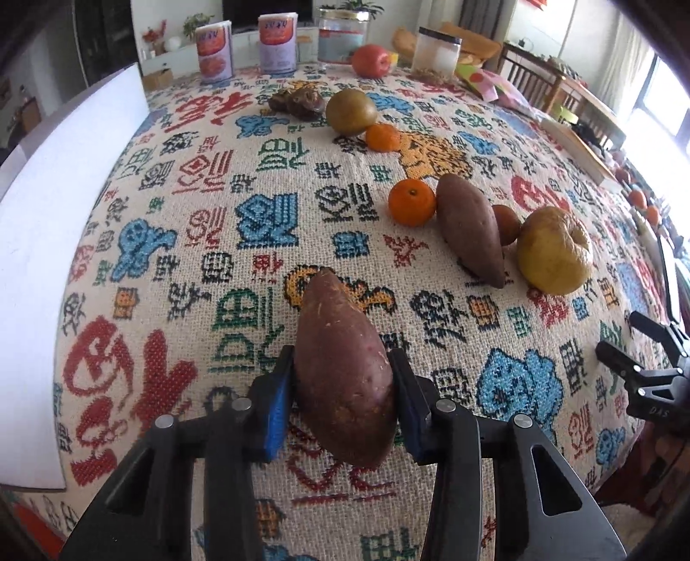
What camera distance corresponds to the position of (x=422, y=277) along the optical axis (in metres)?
0.155

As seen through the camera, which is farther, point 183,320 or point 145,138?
point 145,138

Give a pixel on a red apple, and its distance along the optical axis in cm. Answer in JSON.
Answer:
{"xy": [371, 61], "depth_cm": 30.9}

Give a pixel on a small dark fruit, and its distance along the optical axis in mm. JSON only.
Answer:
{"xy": [507, 222], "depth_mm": 157}

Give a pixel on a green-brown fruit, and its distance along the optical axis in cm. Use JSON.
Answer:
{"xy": [349, 111], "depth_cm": 19.7}

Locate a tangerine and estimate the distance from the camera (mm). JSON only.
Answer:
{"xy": [411, 202], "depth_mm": 159}

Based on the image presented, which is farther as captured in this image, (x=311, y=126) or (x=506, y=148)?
(x=506, y=148)

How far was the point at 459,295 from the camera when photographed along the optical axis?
15.0 cm

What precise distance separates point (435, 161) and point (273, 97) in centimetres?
18.8

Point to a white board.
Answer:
[55, 225]

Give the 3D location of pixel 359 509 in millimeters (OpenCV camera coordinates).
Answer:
(9, 103, 91)

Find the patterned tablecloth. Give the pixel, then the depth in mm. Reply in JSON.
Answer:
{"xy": [258, 225], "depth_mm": 166}

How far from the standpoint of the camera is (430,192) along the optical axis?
16.0 cm

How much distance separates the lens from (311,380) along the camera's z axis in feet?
0.305

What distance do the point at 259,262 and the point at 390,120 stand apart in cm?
22.7

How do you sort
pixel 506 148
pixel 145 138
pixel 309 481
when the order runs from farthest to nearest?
pixel 506 148 → pixel 145 138 → pixel 309 481

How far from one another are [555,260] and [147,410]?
25.1cm

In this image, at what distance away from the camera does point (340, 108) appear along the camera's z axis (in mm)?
197

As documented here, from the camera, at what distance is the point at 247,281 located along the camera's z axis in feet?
0.477

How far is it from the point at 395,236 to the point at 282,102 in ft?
0.675

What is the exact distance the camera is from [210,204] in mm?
173

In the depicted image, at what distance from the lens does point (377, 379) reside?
0.295 feet

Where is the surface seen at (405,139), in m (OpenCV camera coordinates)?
(0.064, -0.148, 0.236)
